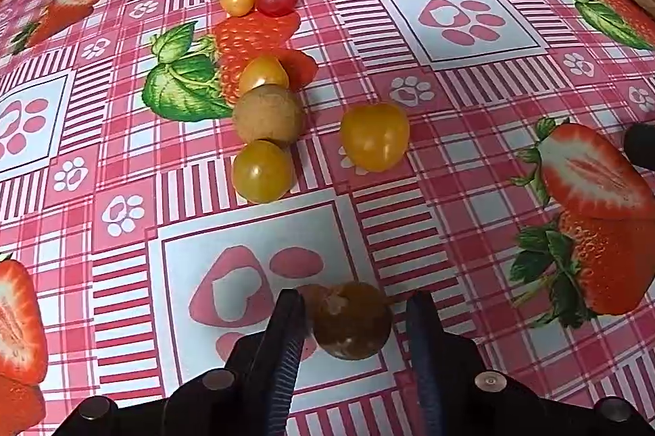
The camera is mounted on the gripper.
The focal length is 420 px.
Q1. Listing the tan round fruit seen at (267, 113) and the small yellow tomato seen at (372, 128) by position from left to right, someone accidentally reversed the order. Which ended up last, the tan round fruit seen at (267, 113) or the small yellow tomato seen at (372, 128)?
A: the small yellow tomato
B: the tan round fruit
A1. B

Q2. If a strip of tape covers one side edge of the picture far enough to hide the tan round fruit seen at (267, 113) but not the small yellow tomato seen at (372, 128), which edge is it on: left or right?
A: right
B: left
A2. B

